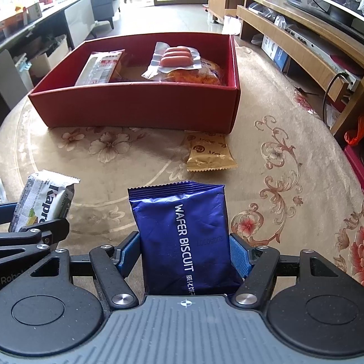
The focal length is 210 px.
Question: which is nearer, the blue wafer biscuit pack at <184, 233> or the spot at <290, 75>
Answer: The blue wafer biscuit pack at <184, 233>

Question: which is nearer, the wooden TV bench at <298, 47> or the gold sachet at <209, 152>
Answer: The gold sachet

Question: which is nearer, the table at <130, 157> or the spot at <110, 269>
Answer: The spot at <110, 269>

